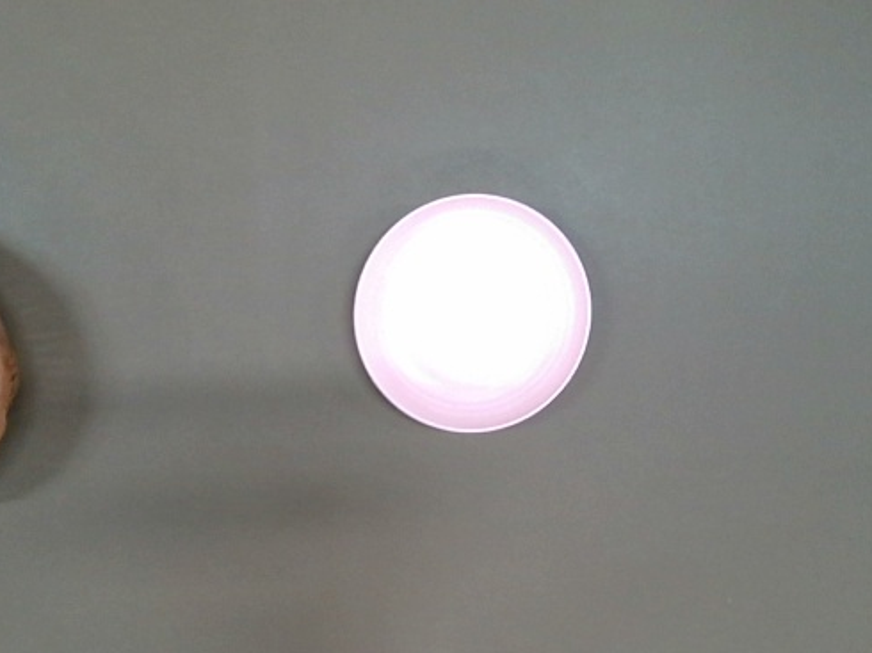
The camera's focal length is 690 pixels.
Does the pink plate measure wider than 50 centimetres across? Nope.
